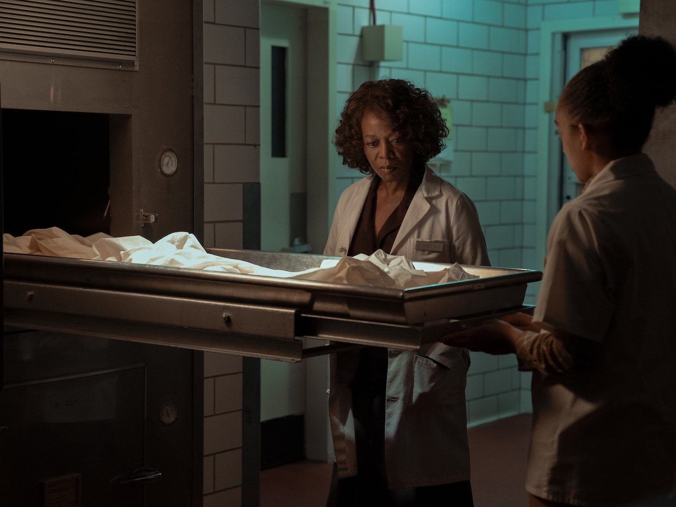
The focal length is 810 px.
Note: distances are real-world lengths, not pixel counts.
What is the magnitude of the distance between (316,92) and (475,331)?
281 cm

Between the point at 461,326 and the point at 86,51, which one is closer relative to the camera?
the point at 461,326

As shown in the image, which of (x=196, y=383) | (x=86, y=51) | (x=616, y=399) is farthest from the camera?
(x=196, y=383)

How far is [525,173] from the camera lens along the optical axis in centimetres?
559

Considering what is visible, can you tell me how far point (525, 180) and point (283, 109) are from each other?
2034 millimetres

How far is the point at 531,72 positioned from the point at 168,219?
11.3 feet

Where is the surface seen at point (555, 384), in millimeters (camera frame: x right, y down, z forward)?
(443, 267, 1646)

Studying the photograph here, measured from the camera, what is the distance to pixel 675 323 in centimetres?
157

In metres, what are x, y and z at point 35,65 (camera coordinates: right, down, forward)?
(-0.92, -0.57, 2.44)

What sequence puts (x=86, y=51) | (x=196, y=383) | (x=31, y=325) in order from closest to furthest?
(x=31, y=325)
(x=86, y=51)
(x=196, y=383)

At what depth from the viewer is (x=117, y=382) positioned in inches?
108

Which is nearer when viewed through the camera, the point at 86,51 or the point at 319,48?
the point at 86,51

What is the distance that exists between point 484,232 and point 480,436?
4.31ft

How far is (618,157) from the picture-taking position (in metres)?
1.61

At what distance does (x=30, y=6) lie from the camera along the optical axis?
7.92 ft

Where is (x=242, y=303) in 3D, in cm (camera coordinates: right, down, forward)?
(-21, 11, 177)

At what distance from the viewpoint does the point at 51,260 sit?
2.04m

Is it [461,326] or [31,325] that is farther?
[31,325]

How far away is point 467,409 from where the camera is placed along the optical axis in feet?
17.2

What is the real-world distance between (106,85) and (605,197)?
169cm

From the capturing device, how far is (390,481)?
2.56m

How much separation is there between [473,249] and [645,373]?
1.04 meters

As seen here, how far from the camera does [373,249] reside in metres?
2.69
